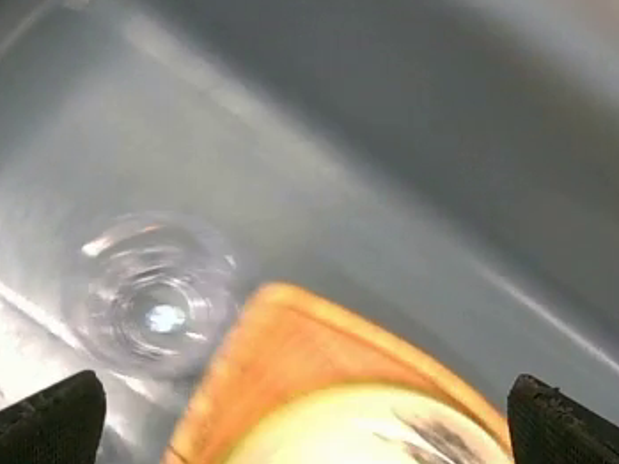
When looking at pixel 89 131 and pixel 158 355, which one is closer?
pixel 158 355

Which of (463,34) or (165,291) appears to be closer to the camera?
(463,34)

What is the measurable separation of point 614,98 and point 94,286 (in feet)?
0.798

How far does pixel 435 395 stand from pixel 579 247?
0.095m

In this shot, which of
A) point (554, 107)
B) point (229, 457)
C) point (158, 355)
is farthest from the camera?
point (158, 355)

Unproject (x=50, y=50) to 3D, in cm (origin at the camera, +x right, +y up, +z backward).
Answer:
(-13.3, 9.3, -37.0)

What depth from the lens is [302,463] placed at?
30.4 cm

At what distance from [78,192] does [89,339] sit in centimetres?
7.4

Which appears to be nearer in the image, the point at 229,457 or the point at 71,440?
the point at 71,440

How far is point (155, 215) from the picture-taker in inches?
13.96

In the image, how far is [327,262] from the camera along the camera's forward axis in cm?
35.8

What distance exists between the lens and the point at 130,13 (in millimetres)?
379

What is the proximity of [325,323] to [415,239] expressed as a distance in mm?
83

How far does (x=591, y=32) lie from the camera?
0.247 meters

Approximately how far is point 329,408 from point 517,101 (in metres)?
0.152

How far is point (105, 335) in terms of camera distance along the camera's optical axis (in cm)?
33.4

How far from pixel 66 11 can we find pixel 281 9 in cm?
12.9

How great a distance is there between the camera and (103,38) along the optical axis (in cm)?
37.7

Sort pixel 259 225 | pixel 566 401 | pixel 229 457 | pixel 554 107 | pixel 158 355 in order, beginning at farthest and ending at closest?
pixel 259 225 → pixel 158 355 → pixel 229 457 → pixel 554 107 → pixel 566 401

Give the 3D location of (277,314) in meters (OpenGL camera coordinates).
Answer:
(-0.014, -0.037, -0.309)

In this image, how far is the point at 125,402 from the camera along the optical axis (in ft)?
1.070

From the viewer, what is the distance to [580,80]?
24.5cm

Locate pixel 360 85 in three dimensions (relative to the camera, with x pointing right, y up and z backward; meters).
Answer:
(0.023, 0.065, -0.322)
